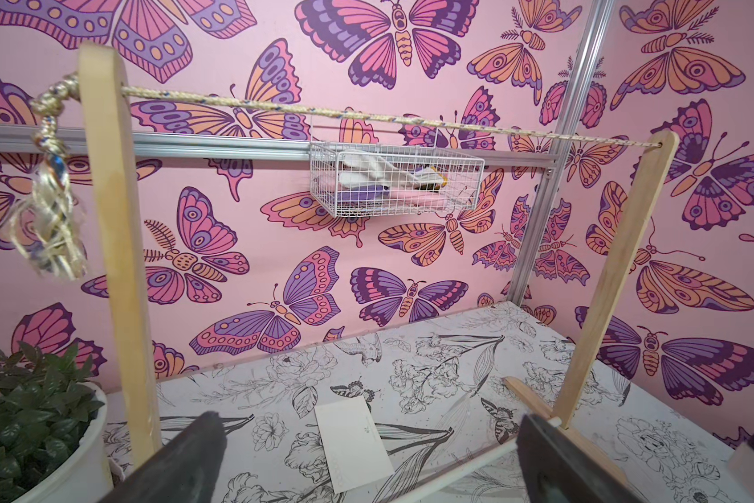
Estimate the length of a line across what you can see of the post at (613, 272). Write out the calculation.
Actual span ≈ 43.9 cm
Endpoints: (559, 417), (668, 129)
Span in the image = √((668 − 559)² + (417 − 129)²) = 308 px
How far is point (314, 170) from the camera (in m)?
0.526
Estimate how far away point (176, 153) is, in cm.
43.6
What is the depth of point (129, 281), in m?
0.155
